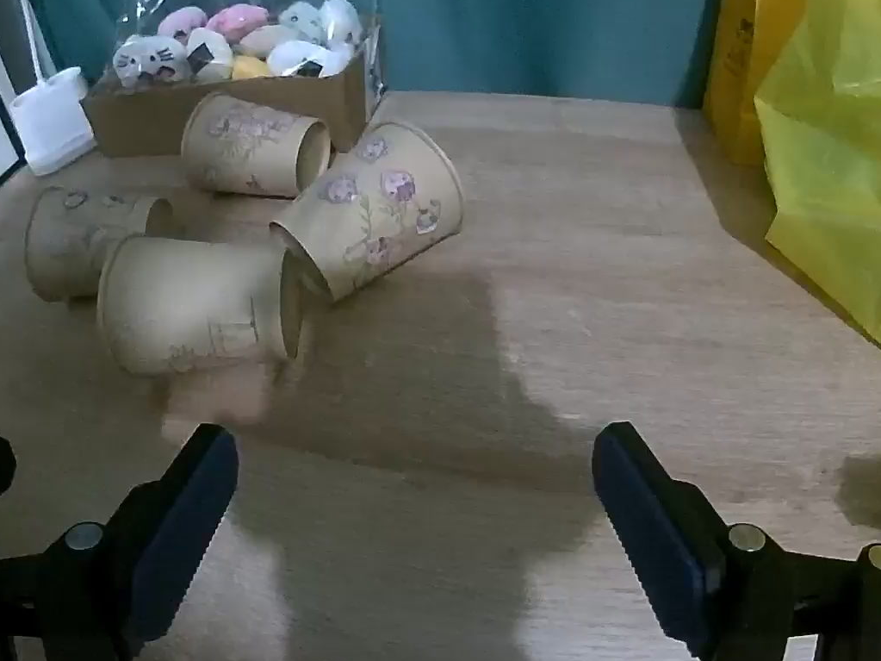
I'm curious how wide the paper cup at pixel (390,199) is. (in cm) About 6.1 centimetres across.
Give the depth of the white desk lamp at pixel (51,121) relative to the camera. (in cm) I'd say 44.0 centimetres.
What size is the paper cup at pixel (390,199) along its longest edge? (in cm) Looks like 8.8 centimetres.
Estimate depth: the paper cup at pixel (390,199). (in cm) Maybe 25.1 centimetres.
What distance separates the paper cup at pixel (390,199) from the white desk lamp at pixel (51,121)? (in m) That's roughly 0.432 metres.
